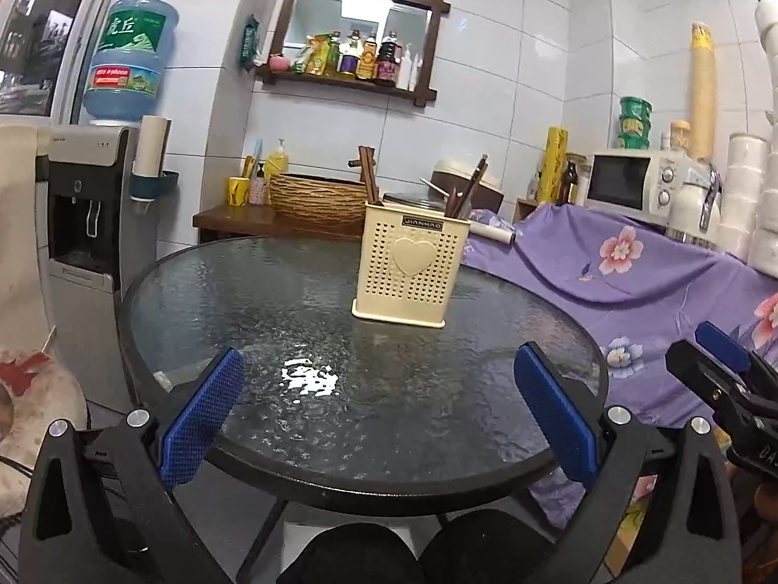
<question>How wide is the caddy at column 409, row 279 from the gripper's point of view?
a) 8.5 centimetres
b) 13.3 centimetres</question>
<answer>b</answer>
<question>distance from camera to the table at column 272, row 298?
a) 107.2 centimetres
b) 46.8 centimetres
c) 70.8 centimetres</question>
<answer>b</answer>
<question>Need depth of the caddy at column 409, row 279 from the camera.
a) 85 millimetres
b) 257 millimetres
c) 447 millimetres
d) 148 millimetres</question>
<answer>c</answer>
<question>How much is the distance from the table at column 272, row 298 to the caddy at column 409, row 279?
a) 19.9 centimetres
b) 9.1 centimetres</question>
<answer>a</answer>
